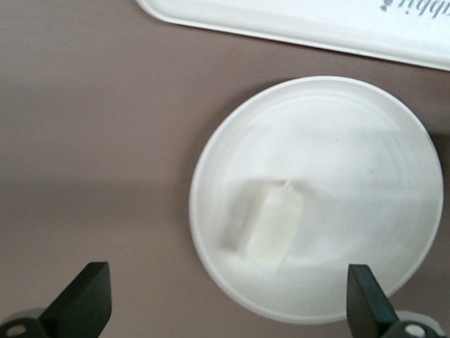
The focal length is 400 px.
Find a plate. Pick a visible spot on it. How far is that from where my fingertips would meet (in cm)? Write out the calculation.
Where the fingertips would meet: at (228, 287), depth ≈ 16.4 cm
Plate: at (354, 163), depth ≈ 32.6 cm
Ahead = object depth - fingertip depth = 32.6 - 16.4 = 16.2 cm
Right of the fingertips ≈ 9.2 cm
Down from the fingertips ≈ -3.9 cm
Straight-line distance = √(ahead² + right² + down²) = √(16.2² + 9.2² + (-3.9)²) = 19.0 cm
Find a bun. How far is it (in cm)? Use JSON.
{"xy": [266, 218], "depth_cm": 32.3}
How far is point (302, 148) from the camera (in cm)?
31.9
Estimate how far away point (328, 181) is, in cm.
32.7
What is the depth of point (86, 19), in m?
0.291
